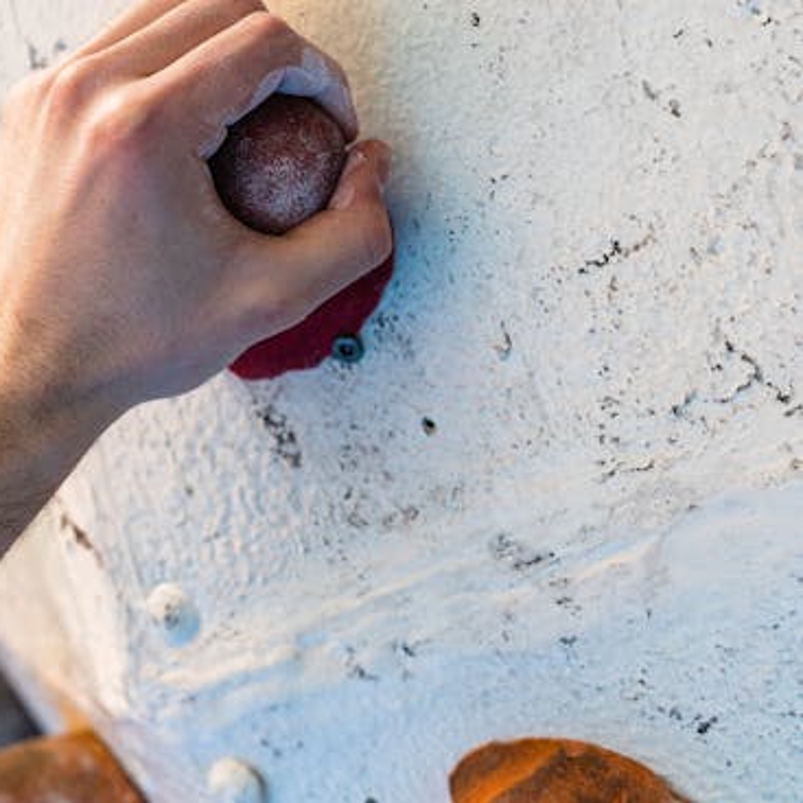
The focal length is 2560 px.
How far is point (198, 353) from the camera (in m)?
0.788
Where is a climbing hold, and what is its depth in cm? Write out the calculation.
Pixel: (318, 331)
Opposite edges: (239, 377), (392, 270)
Size in pixels = √((392 - 239)² + (377 - 270)²) = 187 px
True size ≈ 6.2 cm
Depth = focal length × true size / size in pixels = 2560 × 6.2 / 187 = 84.9 cm
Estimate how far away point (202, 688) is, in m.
0.898
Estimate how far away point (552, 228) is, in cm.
81.3
